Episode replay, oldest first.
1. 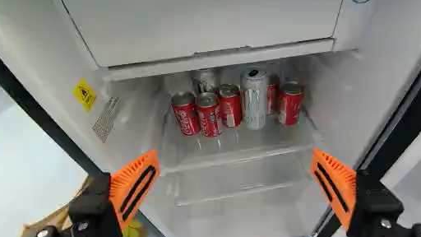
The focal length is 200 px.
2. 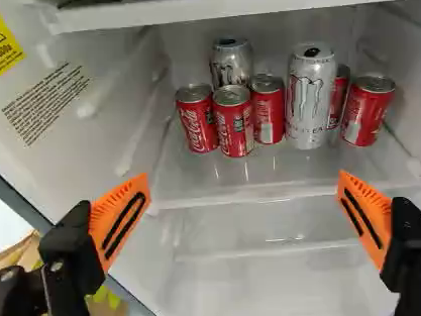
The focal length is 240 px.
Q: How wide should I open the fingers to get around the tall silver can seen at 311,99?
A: 6cm.
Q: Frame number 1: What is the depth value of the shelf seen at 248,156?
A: 46cm.
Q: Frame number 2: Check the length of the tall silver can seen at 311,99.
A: 15cm.
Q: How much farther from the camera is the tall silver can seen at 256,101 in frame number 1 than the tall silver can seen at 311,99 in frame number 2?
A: 12cm.
